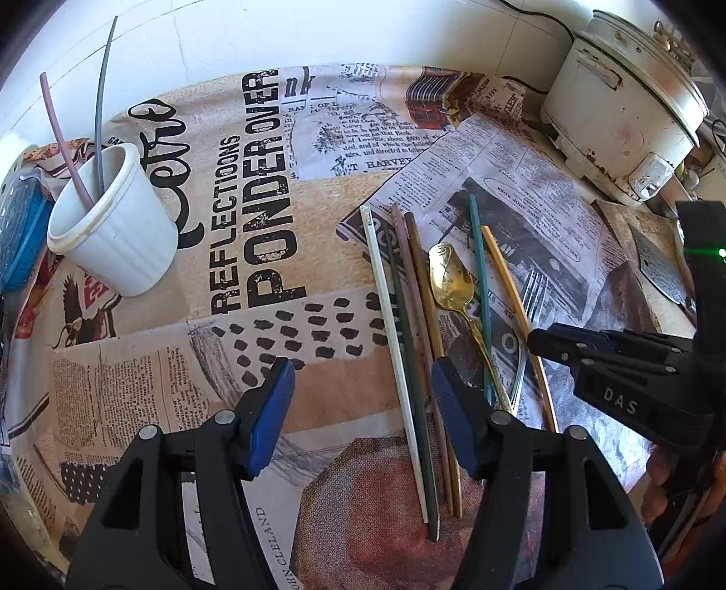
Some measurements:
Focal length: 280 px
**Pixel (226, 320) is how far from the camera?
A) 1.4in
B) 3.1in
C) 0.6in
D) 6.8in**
D) 6.8in

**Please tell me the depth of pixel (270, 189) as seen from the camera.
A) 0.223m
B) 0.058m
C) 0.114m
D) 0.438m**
A) 0.223m

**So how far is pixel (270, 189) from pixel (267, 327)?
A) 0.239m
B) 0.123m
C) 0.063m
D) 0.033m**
B) 0.123m

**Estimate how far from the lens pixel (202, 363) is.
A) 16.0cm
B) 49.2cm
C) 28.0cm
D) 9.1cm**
A) 16.0cm

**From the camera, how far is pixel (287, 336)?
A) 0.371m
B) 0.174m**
B) 0.174m

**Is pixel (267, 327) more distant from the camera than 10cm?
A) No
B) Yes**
B) Yes

